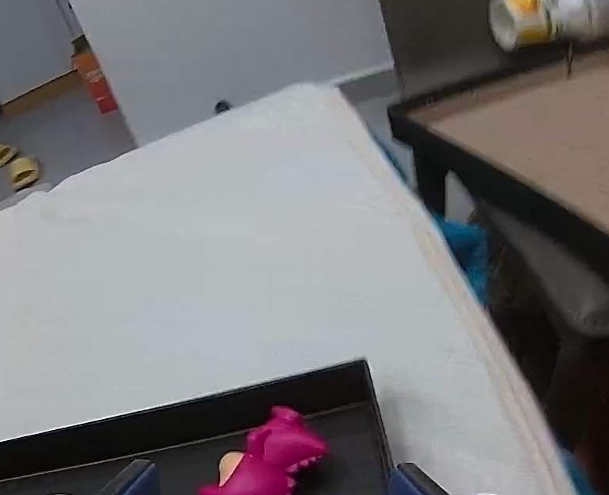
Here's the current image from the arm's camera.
depth reading for the spot at (557,258) (cm): 37
the pink toy at (268,474) distance from the spot at (171,461) (cm): 8
